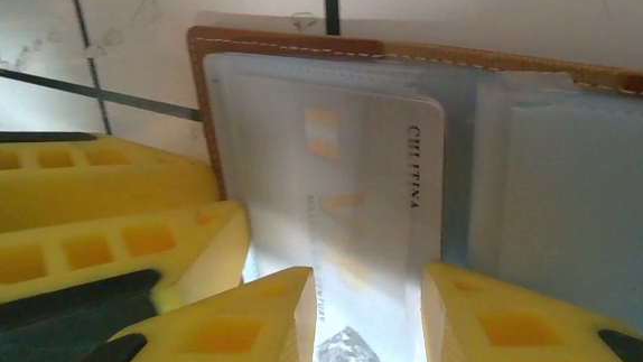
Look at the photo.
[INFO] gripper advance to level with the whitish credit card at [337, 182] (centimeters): 2.4
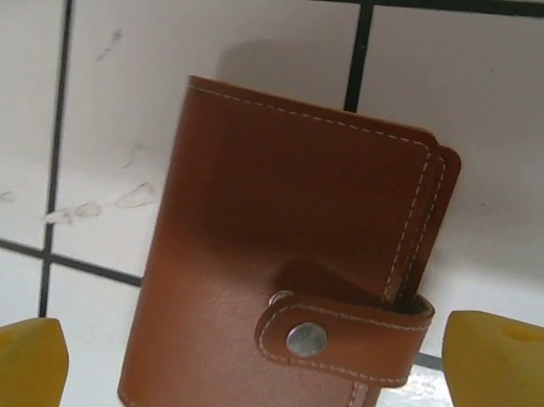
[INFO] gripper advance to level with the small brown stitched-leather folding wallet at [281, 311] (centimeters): 2.0
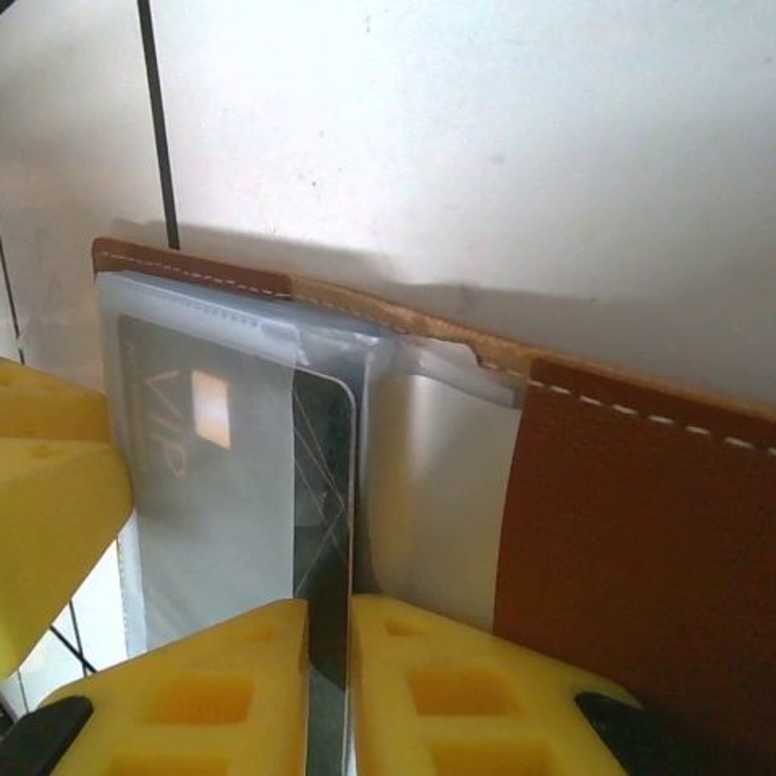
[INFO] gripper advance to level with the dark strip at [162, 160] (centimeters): 5.5
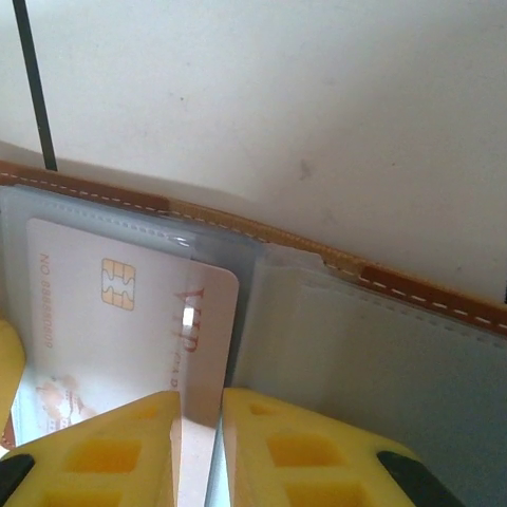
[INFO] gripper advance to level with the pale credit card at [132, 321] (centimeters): 0.9
